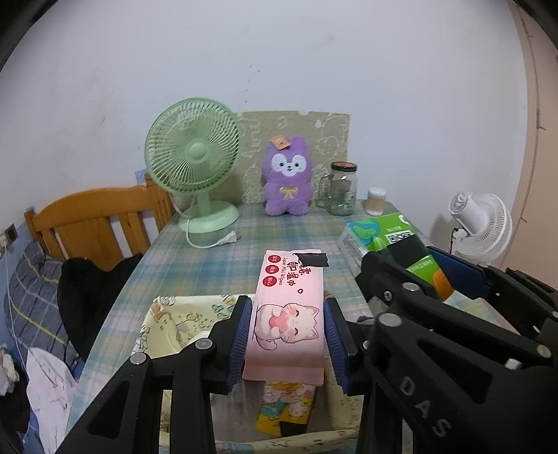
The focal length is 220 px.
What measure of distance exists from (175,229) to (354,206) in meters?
0.496

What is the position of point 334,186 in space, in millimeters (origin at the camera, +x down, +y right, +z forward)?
(-110, 148, 580)

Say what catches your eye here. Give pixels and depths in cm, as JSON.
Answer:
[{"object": "dark lid", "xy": [344, 167], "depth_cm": 54.8}, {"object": "printed packet", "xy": [286, 408], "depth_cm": 15.5}]

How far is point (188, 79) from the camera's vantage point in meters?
0.505

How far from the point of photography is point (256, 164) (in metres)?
0.649

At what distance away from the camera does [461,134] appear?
600 mm

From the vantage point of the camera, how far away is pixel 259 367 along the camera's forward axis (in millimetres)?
95

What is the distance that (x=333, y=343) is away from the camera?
0.084 meters

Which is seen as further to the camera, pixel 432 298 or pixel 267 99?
pixel 267 99

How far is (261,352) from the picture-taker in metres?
0.100

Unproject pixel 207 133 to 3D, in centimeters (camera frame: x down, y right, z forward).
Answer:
(-19.6, -14.8, 41.9)

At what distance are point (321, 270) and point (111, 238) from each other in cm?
87.7

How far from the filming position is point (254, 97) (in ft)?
1.819

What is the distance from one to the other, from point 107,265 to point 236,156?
29.63 inches

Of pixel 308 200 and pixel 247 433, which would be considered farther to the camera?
pixel 308 200

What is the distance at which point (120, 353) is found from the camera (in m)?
0.231

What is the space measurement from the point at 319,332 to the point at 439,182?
0.874m
